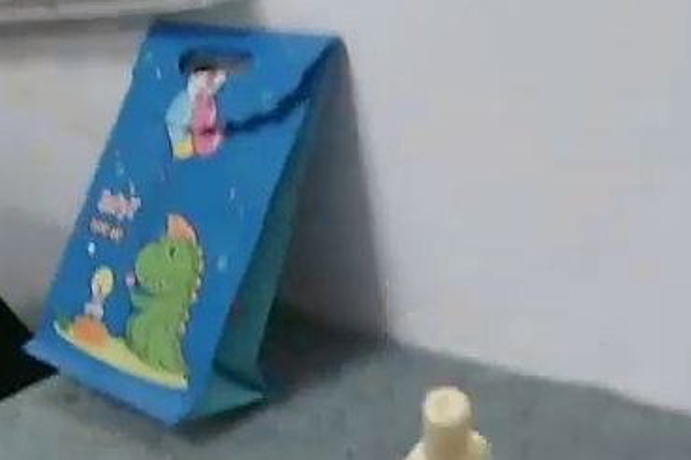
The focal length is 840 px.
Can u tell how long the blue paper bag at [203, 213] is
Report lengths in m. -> 0.265
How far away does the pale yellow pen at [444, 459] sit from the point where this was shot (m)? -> 0.112
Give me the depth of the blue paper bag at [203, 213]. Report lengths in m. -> 0.549
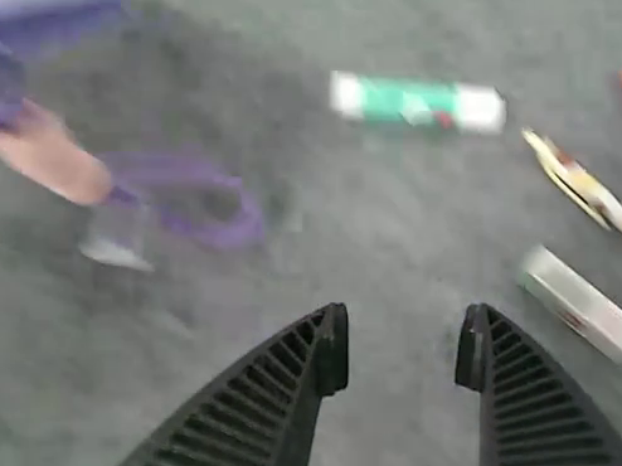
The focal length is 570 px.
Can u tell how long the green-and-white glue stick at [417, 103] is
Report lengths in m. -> 0.090
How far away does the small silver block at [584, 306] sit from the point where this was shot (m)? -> 0.254
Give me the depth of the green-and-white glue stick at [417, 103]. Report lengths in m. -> 0.277
